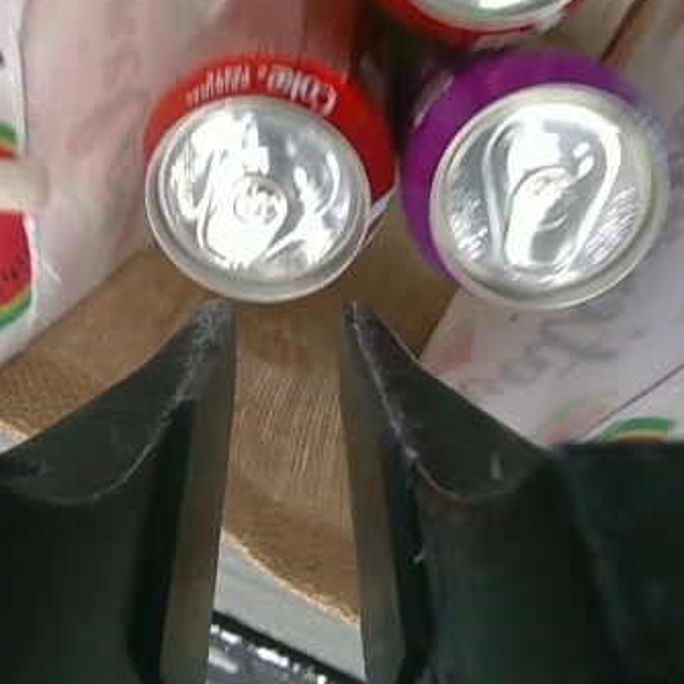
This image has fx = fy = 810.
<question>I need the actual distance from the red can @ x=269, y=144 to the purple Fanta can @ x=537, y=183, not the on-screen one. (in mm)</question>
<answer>63 millimetres</answer>
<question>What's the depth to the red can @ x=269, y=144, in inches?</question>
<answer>7.4 inches</answer>
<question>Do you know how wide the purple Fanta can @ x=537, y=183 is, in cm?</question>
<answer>6.1 centimetres</answer>
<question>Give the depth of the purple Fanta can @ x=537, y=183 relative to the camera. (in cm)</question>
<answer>18.6 centimetres</answer>
